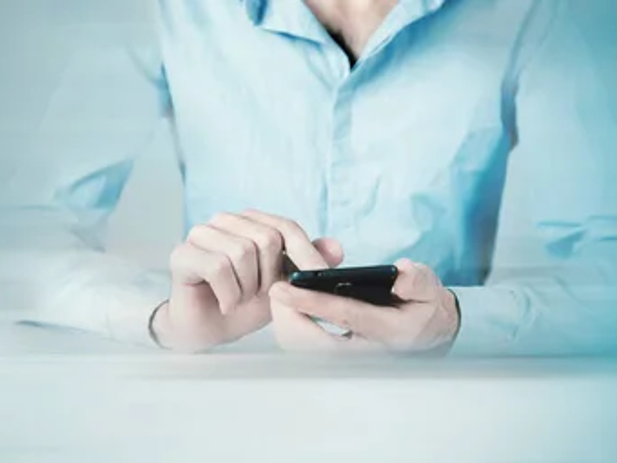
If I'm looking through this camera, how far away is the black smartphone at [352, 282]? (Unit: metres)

1.74 m

